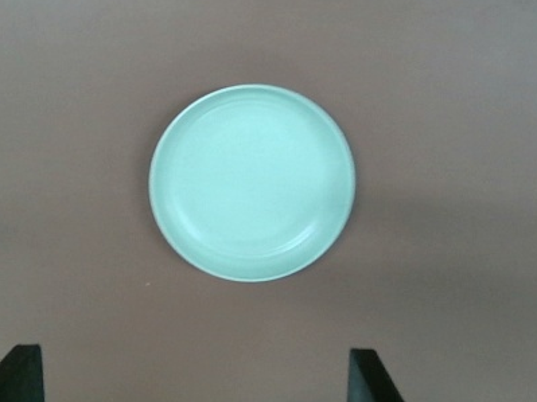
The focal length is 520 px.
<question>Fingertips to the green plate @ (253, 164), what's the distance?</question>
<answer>369 mm</answer>
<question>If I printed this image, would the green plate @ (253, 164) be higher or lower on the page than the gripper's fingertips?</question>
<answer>higher</answer>
